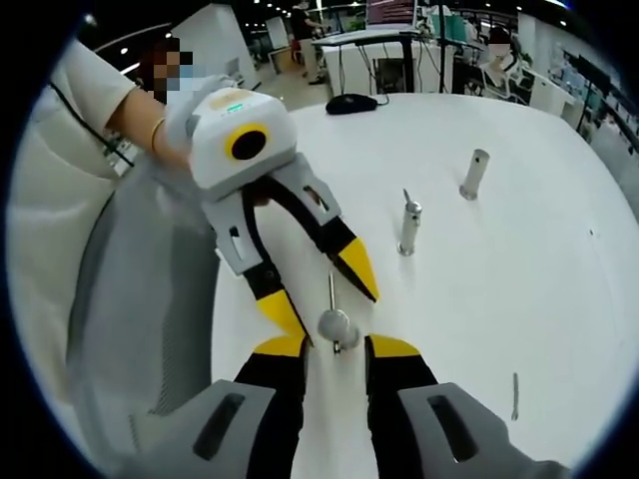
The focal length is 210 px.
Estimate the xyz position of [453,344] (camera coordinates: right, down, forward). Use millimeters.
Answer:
(107, 88, 145)

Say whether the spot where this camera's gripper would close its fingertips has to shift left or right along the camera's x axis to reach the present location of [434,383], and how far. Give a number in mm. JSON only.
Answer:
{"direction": "right", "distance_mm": 37}

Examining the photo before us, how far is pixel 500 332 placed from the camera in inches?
5.36

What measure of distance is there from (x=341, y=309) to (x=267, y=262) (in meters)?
0.09

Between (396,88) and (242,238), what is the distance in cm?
257.4

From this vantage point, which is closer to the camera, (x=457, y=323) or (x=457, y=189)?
(x=457, y=323)

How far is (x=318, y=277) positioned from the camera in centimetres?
20.6

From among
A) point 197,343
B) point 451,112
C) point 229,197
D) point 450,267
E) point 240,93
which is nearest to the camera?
point 240,93

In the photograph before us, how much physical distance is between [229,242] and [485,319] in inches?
8.88

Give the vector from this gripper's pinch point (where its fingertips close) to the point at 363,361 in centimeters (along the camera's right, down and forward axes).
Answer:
(2.4, 3.7, 3.1)

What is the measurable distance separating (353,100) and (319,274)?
0.37 m

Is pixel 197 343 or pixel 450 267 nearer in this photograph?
pixel 450 267

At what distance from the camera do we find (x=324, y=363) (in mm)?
161

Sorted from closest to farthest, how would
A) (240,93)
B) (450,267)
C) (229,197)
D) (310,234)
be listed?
1. (240,93)
2. (229,197)
3. (310,234)
4. (450,267)

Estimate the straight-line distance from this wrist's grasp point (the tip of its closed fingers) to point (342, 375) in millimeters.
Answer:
57

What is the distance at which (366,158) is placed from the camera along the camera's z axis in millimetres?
289

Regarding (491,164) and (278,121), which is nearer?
(278,121)

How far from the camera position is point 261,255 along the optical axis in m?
0.14

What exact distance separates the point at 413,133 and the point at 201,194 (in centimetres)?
33.5

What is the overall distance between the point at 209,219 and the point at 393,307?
16.7 centimetres

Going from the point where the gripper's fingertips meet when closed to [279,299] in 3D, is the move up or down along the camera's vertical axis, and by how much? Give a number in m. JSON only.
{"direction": "up", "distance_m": 0.025}

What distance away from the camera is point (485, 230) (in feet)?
0.63

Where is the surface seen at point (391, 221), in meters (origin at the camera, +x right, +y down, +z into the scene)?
(0.067, -0.025, 0.224)

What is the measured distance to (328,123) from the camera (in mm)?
371

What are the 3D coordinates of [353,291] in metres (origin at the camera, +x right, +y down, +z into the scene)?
(0.022, 0.045, 0.192)

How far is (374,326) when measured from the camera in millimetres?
171

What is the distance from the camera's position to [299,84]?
9.529 ft
